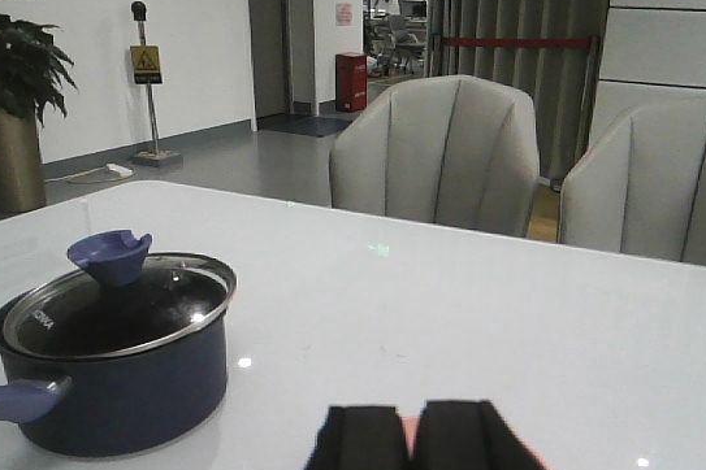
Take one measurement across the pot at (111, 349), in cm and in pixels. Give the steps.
Real span ≈ 17.1 cm
Edges: (97, 456), (119, 230)
Apparent span = √((119 − 97)² + (456 − 230)²) = 227 px
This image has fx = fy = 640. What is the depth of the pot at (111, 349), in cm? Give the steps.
Distance = focal length × real span ÷ apparent span = 640 × 17.1 ÷ 227 = 48.2 cm
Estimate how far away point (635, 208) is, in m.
1.279
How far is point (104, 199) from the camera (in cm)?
105.2
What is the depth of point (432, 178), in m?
1.490
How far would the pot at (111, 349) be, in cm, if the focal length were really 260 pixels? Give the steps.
Distance = focal length × real span ÷ apparent span = 260 × 17.1 ÷ 227 = 19.6 cm
